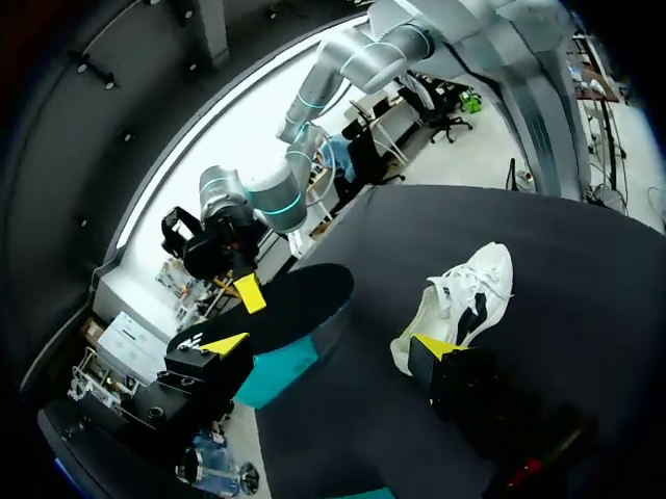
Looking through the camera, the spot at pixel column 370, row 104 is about 3.02 m away.
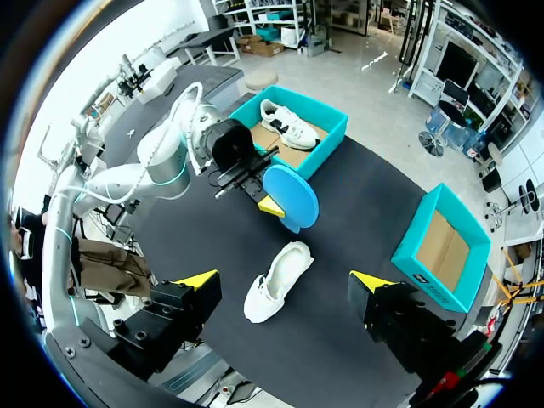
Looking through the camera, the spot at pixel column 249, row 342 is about 0.47 m away.
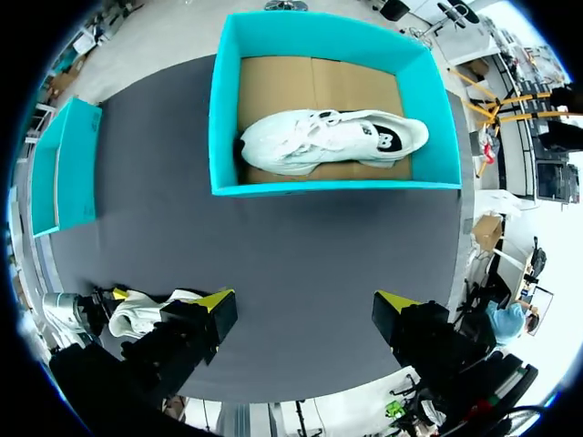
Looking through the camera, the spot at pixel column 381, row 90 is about 0.32 m away.
